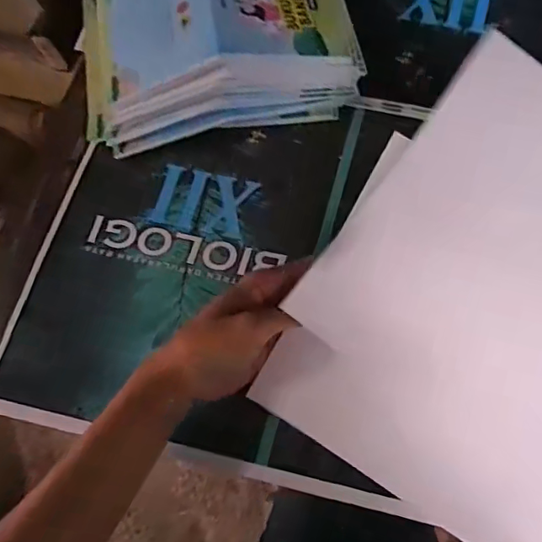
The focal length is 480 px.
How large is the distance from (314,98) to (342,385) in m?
0.245

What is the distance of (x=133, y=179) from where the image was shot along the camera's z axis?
0.445 meters

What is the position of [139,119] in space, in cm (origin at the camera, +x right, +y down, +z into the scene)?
(-10.1, -12.3, 43.9)

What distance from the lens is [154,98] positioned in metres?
0.427

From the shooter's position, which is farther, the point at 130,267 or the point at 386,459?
the point at 130,267

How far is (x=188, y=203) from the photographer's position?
0.430 meters

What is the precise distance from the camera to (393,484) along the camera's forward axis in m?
0.320

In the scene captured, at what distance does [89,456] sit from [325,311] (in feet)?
0.550

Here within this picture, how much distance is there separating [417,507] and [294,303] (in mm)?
168

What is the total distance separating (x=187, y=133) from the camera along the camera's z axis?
0.435 meters

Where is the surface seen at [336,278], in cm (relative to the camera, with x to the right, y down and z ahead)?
(4.7, 0.6, 32.5)

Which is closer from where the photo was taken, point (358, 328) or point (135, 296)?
point (358, 328)

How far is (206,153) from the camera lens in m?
0.439

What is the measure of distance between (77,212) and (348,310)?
0.249m

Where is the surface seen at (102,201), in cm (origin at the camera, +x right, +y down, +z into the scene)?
(-13.3, -5.6, 44.5)

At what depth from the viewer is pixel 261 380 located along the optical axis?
351mm

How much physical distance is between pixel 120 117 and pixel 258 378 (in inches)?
9.76

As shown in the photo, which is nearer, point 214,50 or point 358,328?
point 358,328

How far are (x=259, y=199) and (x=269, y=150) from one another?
4.5 centimetres

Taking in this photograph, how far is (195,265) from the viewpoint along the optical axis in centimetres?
40.9

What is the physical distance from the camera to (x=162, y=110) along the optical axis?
0.428 m
